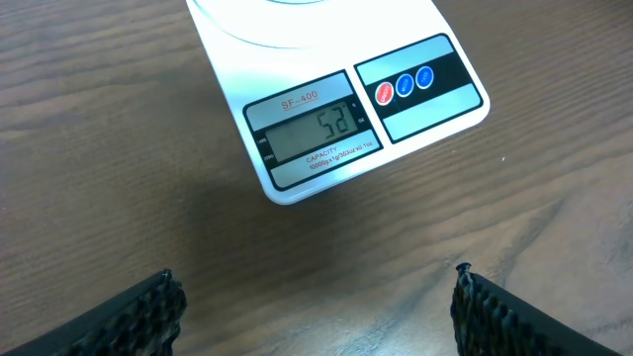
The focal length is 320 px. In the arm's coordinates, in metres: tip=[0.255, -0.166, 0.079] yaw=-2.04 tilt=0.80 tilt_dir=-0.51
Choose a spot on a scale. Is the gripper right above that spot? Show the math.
Scale: at (350, 83)
Going straight down, the gripper lands at: (309, 293)
Offset right in the picture ≈ 0.023 m
Offset up in the picture ≈ 0.121 m
Picture right, in the arm's axes = (cos(yaw), sin(yaw)) = (cos(-2.04), sin(-2.04)) = (-0.452, -0.892)
Picture up, in the arm's axes = (-sin(yaw), cos(yaw)) = (0.892, -0.452)
Move = offset right · picture right + offset up · picture up = 0.023 · (-0.452, -0.892) + 0.121 · (0.892, -0.452) = (0.098, -0.075) m
Goal = tip + move = (0.255, -0.166) + (0.098, -0.075) = (0.353, -0.241) m
Distance to move = √(0.098² + (-0.075)²) = 0.123 m
Lined up (within 0.02 m)? 0.123 ≥ 0.02, so no
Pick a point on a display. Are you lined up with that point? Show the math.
Display: at (328, 124)
Going straight down, the gripper lands at: (309, 293)
Offset right in the picture ≈ 0.009 m
Offset up in the picture ≈ 0.094 m
Picture right, in the arm's axes = (cos(yaw), sin(yaw)) = (cos(-2.04), sin(-2.04)) = (-0.452, -0.892)
Picture up, in the arm's axes = (-sin(yaw), cos(yaw)) = (0.892, -0.452)
Move = offset right · picture right + offset up · picture up = 0.009 · (-0.452, -0.892) + 0.094 · (0.892, -0.452) = (0.080, -0.051) m
Goal = tip + move = (0.255, -0.166) + (0.080, -0.051) = (0.335, -0.217) m
Distance to move = √(0.080² + (-0.051)²) = 0.095 m
Lined up (within 0.02 m)? 0.095 ≥ 0.02, so no
